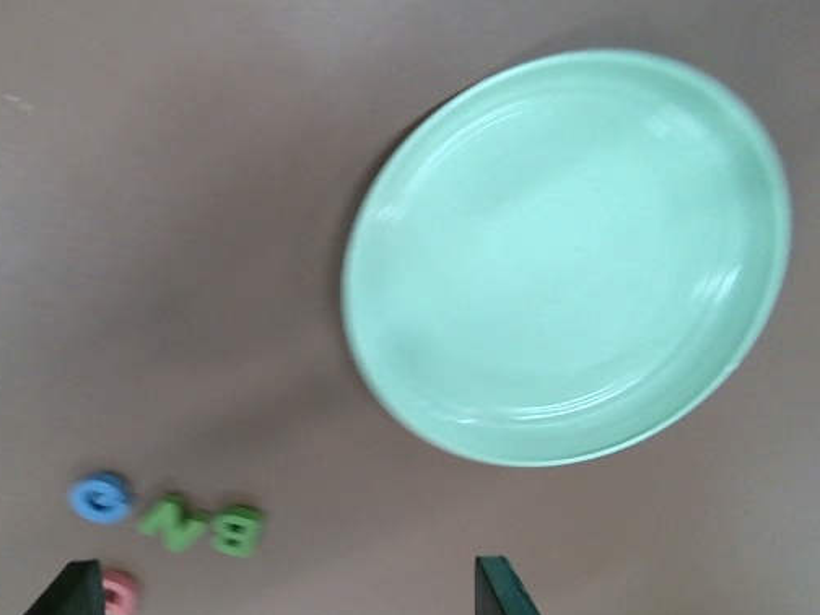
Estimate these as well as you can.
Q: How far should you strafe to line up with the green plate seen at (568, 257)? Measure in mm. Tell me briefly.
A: 126 millimeters to the right, roughly.
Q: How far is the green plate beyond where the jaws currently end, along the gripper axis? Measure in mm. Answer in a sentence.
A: I'd say 145 millimeters.
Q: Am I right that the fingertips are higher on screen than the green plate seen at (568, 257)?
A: No.
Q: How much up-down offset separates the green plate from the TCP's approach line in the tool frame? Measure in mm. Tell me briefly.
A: 82 millimeters up relative to the gripper axis.
